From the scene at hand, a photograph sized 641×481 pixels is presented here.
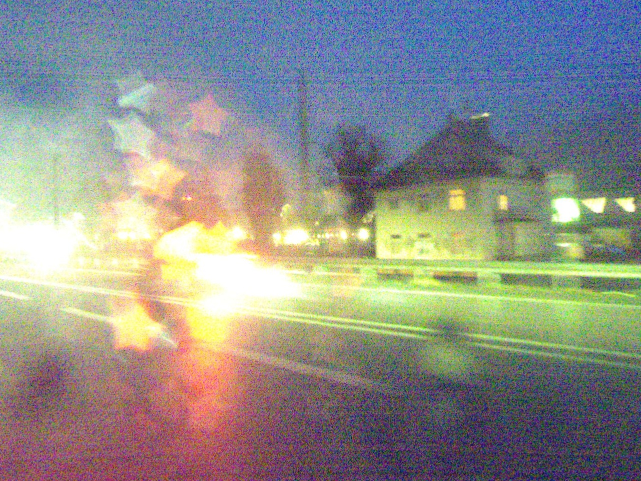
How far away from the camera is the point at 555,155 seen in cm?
1166

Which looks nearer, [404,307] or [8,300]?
[404,307]

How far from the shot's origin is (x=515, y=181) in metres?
42.0

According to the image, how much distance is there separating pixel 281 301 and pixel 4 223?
83.7 meters

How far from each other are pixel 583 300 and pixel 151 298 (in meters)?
10.8

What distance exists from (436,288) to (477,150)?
3354 cm

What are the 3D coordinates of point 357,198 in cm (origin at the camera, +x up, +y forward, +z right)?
(562, 6790, 516)

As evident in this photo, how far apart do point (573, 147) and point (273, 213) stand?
65318 mm

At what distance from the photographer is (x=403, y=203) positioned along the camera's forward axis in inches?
1809

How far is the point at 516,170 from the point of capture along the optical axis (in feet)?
145

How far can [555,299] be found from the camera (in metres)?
11.6

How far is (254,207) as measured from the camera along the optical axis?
69.7 meters

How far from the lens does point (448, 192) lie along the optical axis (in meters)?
42.0

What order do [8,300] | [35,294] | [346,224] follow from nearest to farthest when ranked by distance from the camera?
[8,300] < [35,294] < [346,224]

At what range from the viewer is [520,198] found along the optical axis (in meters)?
43.5

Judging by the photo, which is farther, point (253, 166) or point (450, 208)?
point (253, 166)

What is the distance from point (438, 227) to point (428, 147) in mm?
8909

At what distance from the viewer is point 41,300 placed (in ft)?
45.4

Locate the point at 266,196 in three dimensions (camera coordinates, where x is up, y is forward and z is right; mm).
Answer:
(5998, 70824, -7330)

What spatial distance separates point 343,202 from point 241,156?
15.5 metres

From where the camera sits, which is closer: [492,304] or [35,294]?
[492,304]

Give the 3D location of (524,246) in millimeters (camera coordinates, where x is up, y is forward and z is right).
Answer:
(-488, 39492, 16698)

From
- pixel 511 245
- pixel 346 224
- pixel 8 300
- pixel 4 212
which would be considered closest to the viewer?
pixel 8 300
